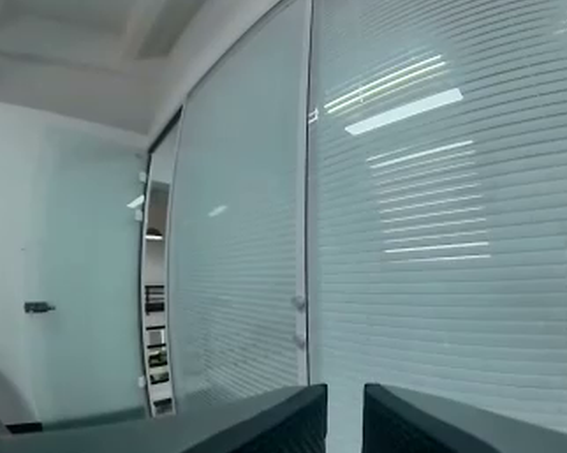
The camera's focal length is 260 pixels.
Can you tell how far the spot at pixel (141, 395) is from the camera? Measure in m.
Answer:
2.386 meters
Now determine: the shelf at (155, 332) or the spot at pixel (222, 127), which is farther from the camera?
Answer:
the shelf at (155, 332)
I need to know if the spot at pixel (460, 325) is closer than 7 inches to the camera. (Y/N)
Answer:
N
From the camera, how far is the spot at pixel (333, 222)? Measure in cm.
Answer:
67.1 centimeters
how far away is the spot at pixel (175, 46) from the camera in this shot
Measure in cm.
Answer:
285.5 centimeters
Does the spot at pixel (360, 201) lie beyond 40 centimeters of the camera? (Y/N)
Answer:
Y
